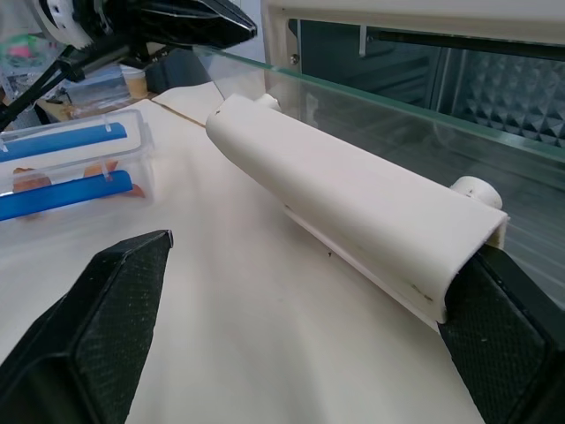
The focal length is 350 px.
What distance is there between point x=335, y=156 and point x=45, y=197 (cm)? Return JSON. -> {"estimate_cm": 30.5}
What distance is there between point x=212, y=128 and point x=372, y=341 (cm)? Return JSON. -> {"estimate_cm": 16.2}
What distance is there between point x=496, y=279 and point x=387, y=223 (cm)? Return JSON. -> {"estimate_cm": 2.6}
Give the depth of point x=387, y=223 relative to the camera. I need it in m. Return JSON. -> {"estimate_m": 0.084}
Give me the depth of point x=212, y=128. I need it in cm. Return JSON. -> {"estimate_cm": 15.8}
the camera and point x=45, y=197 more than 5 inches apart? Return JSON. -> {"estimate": true}
